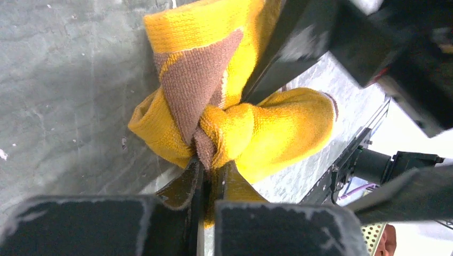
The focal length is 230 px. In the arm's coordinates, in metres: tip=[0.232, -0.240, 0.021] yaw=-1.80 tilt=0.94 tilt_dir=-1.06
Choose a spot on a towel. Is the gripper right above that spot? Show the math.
Towel: at (192, 119)
Where the gripper would land: (197, 148)
Error right in the image: about -0.029 m
Error up in the image: about 0.033 m
Image right, in the arm's axes = (cos(yaw), sin(yaw)) = (cos(-1.80), sin(-1.80)) = (-0.227, -0.974)
Image up, in the arm's axes = (-sin(yaw), cos(yaw)) = (0.974, -0.227)
Move = error right * image right + error up * image up = -0.029 * (-0.227, -0.974) + 0.033 * (0.974, -0.227) = (0.039, 0.021) m
Target = tip + move = (0.232, -0.240) + (0.039, 0.021) = (0.271, -0.219) m
Length of the move = sqrt(0.039^2 + 0.021^2) = 0.044 m
Lined up (within 0.02 m)? 0.044 >= 0.02, so no
